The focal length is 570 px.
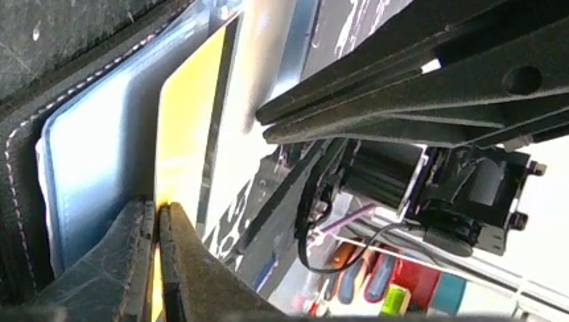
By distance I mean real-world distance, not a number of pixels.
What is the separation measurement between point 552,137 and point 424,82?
5.8 centimetres

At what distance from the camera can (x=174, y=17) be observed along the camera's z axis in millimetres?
131

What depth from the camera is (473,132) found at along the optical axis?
225 mm

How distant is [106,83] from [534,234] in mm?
422

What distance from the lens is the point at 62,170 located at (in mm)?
112

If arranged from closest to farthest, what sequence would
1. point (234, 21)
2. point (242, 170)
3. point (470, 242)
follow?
point (234, 21)
point (242, 170)
point (470, 242)

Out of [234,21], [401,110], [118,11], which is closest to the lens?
[118,11]

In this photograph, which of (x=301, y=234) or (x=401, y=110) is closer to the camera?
(x=401, y=110)

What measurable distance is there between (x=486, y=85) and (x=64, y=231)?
0.404ft

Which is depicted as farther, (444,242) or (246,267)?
(444,242)

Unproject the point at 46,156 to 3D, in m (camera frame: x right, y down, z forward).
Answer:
(-0.046, -0.001, 0.104)

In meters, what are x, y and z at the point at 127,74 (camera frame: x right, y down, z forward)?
(-0.034, -0.019, 0.121)

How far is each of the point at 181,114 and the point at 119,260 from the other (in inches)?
2.64

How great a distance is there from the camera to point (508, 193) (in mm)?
476

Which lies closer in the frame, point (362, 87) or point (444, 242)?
point (362, 87)

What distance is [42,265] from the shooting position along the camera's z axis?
4.68 inches

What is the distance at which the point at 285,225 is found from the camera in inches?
17.20

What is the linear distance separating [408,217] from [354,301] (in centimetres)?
39.4

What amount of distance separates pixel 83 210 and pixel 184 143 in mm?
44

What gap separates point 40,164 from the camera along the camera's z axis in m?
0.10

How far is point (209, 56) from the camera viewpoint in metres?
0.15

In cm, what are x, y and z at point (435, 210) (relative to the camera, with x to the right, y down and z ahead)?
(11.7, 3.9, 49.5)

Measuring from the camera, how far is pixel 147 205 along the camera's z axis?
0.13 m
